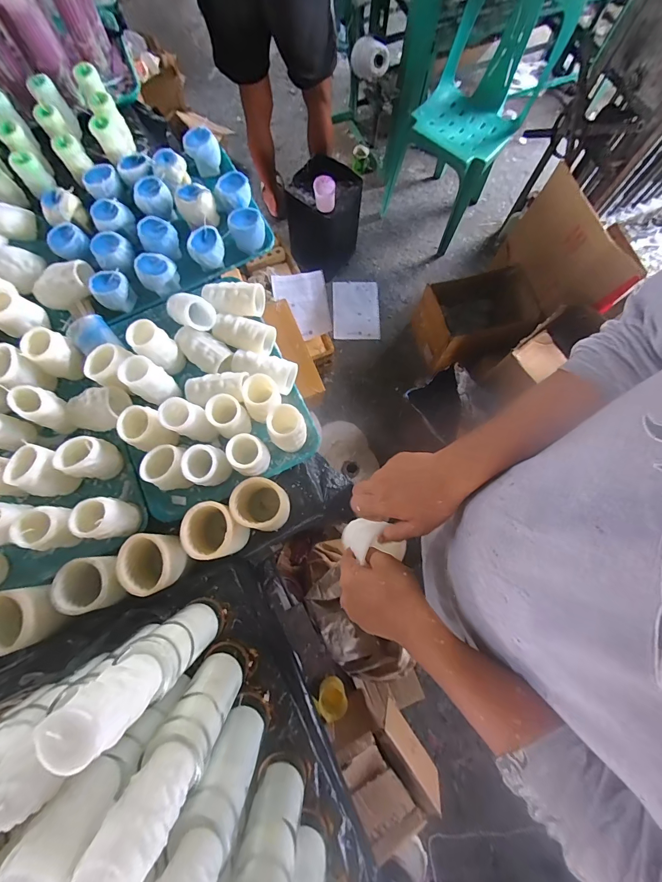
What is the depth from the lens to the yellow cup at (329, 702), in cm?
92.8
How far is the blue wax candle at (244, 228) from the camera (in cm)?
76.7
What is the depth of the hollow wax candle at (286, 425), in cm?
64.6
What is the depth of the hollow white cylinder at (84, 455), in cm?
65.0
